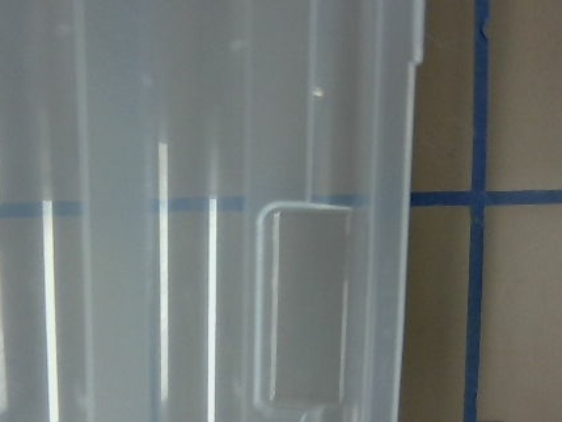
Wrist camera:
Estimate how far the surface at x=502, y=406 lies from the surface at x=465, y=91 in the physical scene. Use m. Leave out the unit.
0.231
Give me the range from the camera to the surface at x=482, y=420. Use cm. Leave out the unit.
45.7
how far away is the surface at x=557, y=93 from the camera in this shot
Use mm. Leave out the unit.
430
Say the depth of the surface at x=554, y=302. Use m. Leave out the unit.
0.451
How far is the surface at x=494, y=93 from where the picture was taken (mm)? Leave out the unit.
426
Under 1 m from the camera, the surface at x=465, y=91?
Yes.
